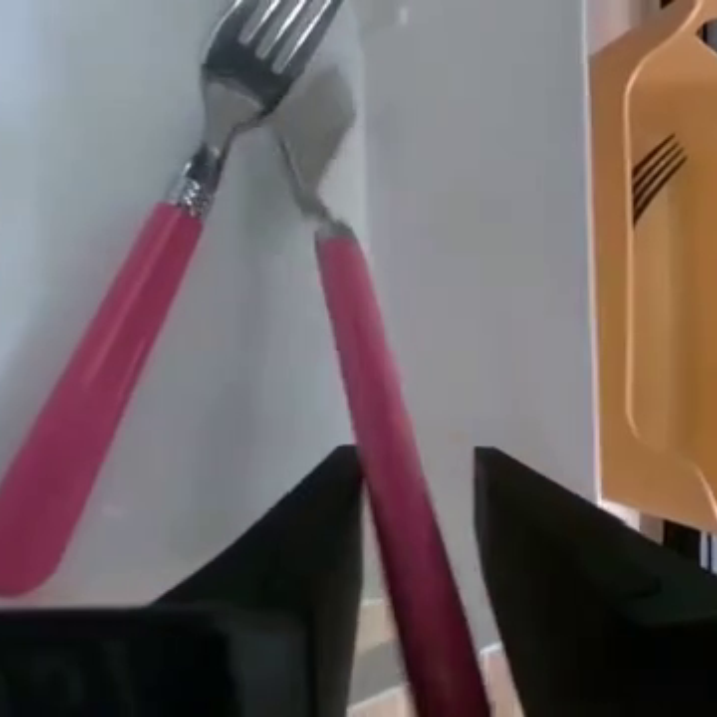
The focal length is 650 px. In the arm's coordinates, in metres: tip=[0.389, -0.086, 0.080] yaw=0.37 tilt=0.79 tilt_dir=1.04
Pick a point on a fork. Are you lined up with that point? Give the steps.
Fork: pixel (269, 30)
Going straight down, the gripper lands at: (206, 450)
Gap right in the picture ≈ 0.005 m
Gap up in the picture ≈ 0.113 m
Picture right, in the arm's axes = (cos(yaw), sin(yaw)) = (cos(0.37), sin(0.37)) = (0.932, 0.362)
Picture up, in the arm's axes = (-sin(yaw), cos(yaw)) = (-0.362, 0.932)
Move = gap right * picture right + gap up * picture up = 0.005 * (0.932, 0.362) + 0.113 * (-0.362, 0.932) = (-0.036, 0.107) m
Goal = tip + move = (0.389, -0.086) + (-0.036, 0.107) = (0.353, 0.021) m
Length of the move = sqrt((-0.036)^2 + 0.107^2) = 0.113 m
Lined up (within 0.02 m)? 0.113 >= 0.02, so no
